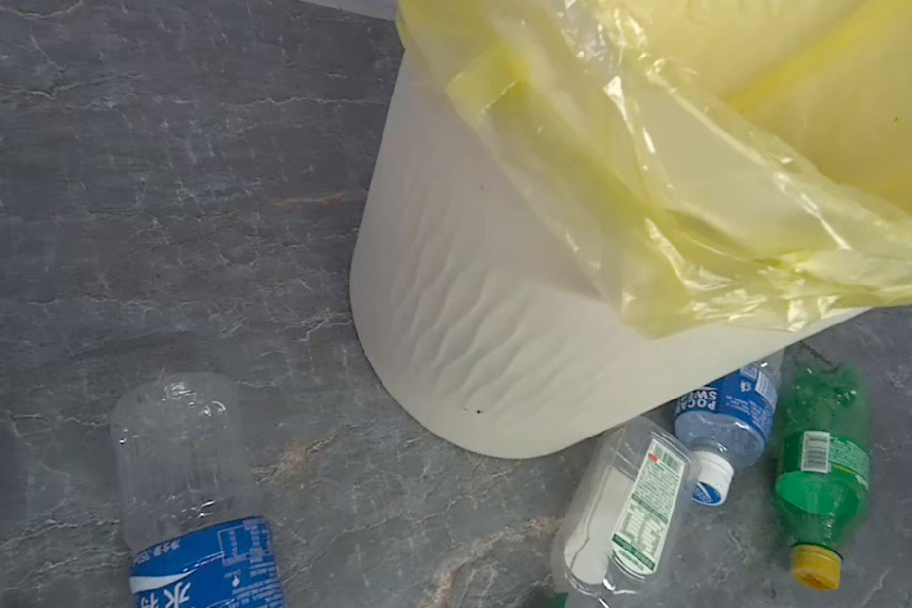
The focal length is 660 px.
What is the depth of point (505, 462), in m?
0.44
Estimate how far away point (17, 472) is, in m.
0.34
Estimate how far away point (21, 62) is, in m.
0.44
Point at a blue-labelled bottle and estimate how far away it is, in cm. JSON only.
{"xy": [205, 578], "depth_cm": 29.3}
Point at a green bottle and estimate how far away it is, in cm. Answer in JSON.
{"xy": [822, 488], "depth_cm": 46.4}
